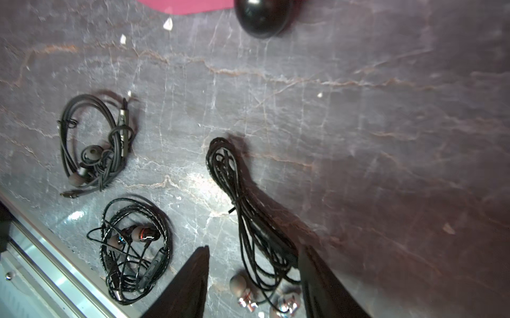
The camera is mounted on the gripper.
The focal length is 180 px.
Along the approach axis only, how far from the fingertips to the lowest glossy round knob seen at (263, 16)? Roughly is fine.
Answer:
4 cm
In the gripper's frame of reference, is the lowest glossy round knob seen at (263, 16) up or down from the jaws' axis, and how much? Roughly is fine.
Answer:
11 cm up
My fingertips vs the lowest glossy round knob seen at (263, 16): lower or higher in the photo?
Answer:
lower
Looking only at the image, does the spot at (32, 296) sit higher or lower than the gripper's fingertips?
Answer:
lower
